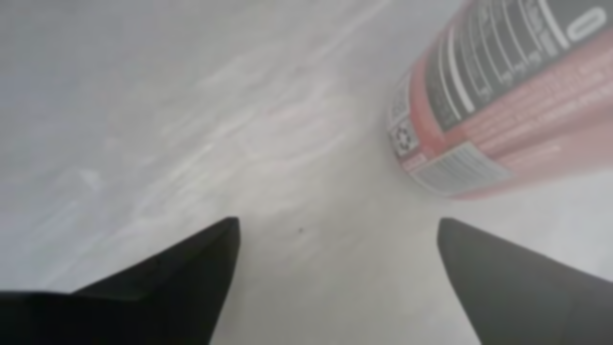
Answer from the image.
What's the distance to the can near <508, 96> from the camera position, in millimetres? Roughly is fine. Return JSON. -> {"result_mm": 80}
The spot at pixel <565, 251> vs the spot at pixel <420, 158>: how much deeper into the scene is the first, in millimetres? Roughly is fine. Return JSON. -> {"result_mm": 33}
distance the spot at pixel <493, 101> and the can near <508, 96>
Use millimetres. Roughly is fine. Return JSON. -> {"result_mm": 4}
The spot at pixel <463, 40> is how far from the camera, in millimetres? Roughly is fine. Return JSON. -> {"result_mm": 90}
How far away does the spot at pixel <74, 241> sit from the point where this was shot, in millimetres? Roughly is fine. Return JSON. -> {"result_mm": 113}
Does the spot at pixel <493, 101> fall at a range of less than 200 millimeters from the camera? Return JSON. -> {"result": true}
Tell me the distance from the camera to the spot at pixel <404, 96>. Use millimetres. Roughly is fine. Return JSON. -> {"result_mm": 121}
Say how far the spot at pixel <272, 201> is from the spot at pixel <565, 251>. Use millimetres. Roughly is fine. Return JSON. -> {"result_mm": 145}
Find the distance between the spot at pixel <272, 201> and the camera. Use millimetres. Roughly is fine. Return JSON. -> {"result_mm": 129}
